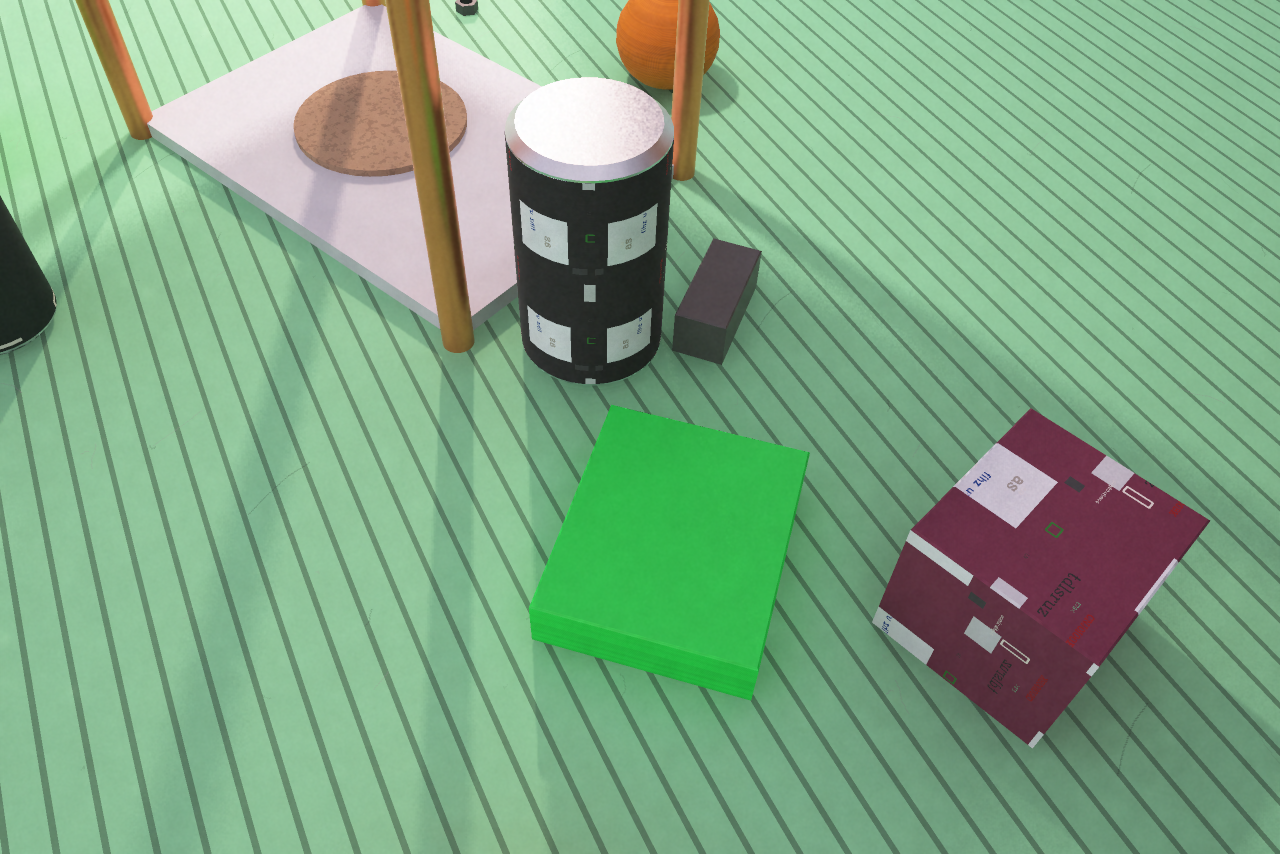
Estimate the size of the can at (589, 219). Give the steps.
Actual size ≈ 13.1 cm
Opposite edges: (589, 78), (589, 384)
Apparent size = 384 − 78 = 306 px
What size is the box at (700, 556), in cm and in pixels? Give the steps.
Actual size ≈ 8.4 cm
Opposite edges: (563, 522), (780, 576)
Apparent size = √((780 − 563)² + (576 − 522)²) = 224 px
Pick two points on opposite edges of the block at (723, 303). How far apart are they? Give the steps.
Actual size ≈ 2.9 cm
Opposite edges: (688, 288), (744, 313)
Apparent size = √((744 − 688)² + (313 − 288)²) = 61 px
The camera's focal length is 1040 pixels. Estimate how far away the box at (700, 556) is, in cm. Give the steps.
Distance = focal length × actual size ÷ apparent size = 1040 × 8.4 ÷ 224 = 39.0 cm
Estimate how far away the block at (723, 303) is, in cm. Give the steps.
Distance = focal length × actual size ÷ apparent size = 1040 × 2.9 ÷ 61 = 49.4 cm
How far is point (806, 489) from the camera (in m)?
0.445
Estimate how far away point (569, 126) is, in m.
0.399
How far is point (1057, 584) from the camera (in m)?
0.341
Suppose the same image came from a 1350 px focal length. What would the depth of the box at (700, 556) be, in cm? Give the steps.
Distance = focal length × actual size ÷ apparent size = 1350 × 8.4 ÷ 224 = 50.6 cm
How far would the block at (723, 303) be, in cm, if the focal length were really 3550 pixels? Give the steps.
Distance = focal length × actual size ÷ apparent size = 3550 × 2.9 ÷ 61 = 168.8 cm
